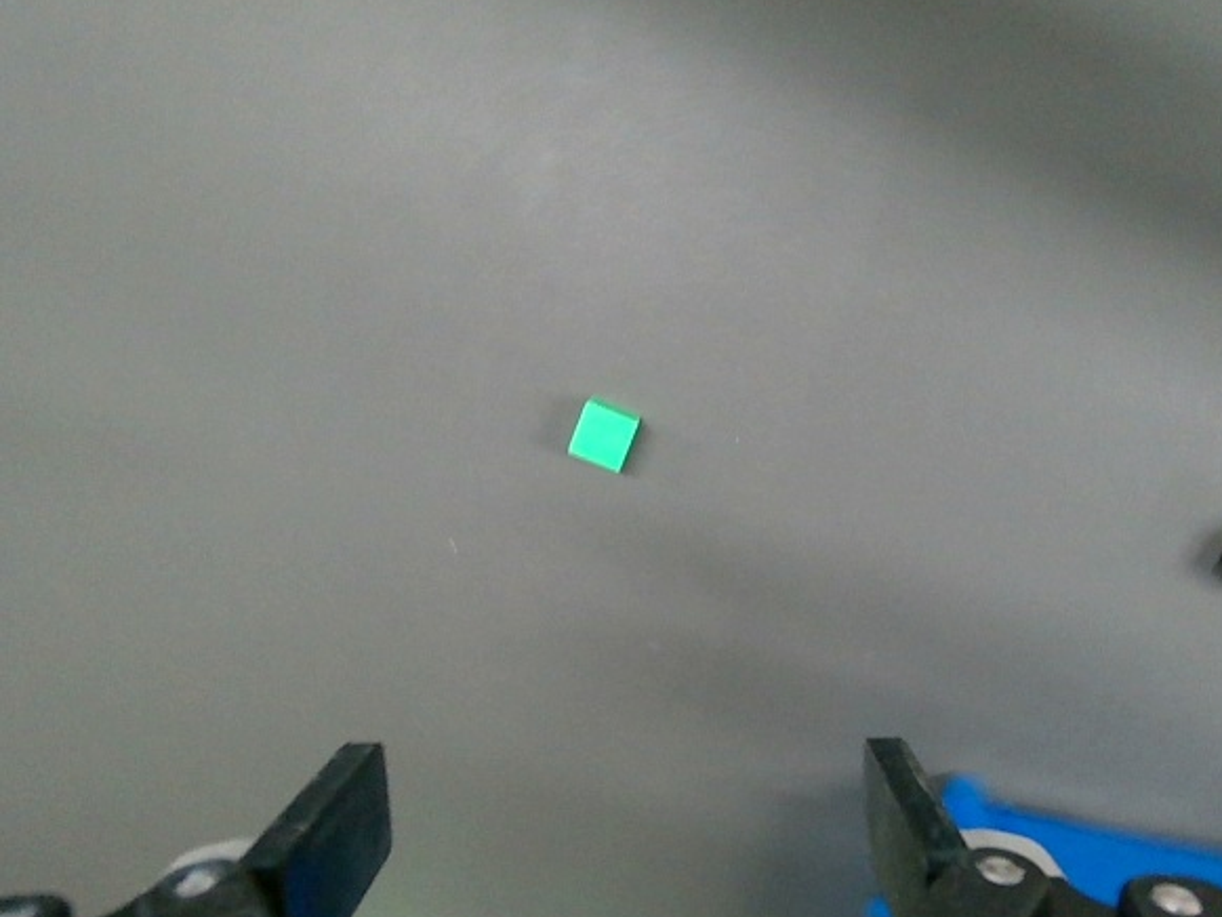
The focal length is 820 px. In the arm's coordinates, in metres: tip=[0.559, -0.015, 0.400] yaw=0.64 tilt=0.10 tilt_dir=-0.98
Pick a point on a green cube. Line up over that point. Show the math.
Green cube: pixel (604, 434)
Spot straight below the gripper: (667, 468)
Error right in the image ≈ -0.040 m
Error up in the image ≈ 0.027 m
Image right, in the arm's axes = (cos(yaw), sin(yaw)) = (cos(0.64), sin(0.64)) = (0.802, 0.597)
Image up, in the arm's axes = (-sin(yaw), cos(yaw)) = (-0.597, 0.802)
Move = error right × image right + error up × image up = -0.040 × (0.802, 0.597) + 0.027 × (-0.597, 0.802) = (-0.048, -0.002) m
Target = tip + move = (0.559, -0.015) + (-0.048, -0.002) = (0.511, -0.017) m
Distance to move = √((-0.048)² + (-0.002)²) = 0.048 m
Lined up to begin with (within 0.02 m)? 0.048 ≥ 0.02, so no
